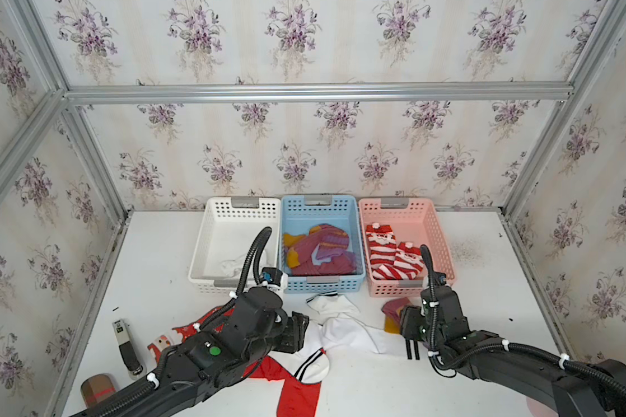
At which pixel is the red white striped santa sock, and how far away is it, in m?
(382, 237), 1.130 m
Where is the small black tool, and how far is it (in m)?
(121, 332), 0.922 m
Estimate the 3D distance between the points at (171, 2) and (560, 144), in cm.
97.7
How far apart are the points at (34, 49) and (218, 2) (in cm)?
39.3
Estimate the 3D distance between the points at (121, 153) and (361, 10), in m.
0.70
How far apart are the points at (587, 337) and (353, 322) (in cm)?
54.3
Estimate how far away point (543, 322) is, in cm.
99.7
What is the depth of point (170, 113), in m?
1.02
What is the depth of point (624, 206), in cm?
85.9
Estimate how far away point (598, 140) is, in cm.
92.5
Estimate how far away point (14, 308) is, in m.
0.82
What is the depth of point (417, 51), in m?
0.93
